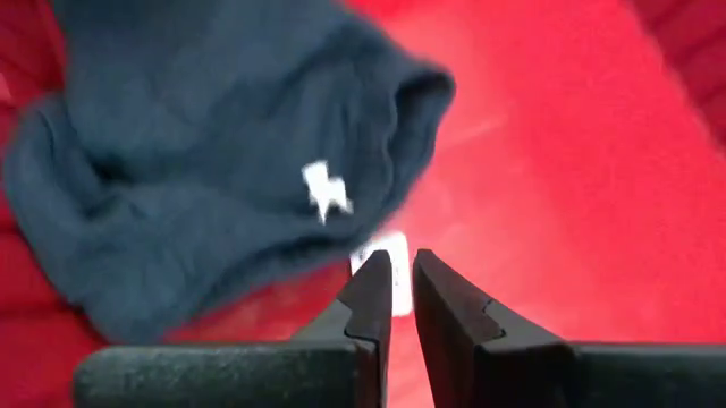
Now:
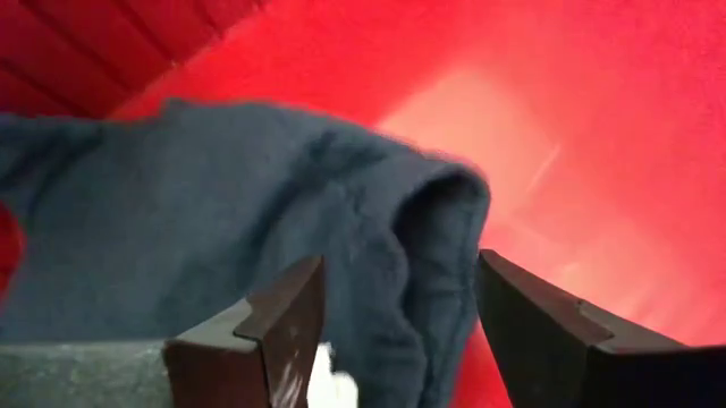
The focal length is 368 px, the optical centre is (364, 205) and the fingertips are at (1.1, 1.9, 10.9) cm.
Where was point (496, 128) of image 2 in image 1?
[456, 59]
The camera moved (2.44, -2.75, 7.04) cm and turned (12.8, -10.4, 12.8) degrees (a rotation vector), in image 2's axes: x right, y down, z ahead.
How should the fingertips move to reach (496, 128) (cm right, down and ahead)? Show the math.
Same point in image 1: (456, 59)
Lens distortion: small, but the shift is too small to rely on once the turn is undone
Depth: about 22.2 cm
Right of the camera = (x - centre x) * depth / focal length = (496 - 364) * 22.2 / 368 = 8.0 cm
Down from the camera = (y - centre y) * depth / focal length = (128 - 205) * 22.2 / 368 = -4.6 cm
Offset = (right, down, depth) - fingertips = (8.0, -4.6, 22.2) - (1.1, 1.9, 10.9) = (6.9, -6.5, 11.3) cm
Would closing now pinch that exact spot? no
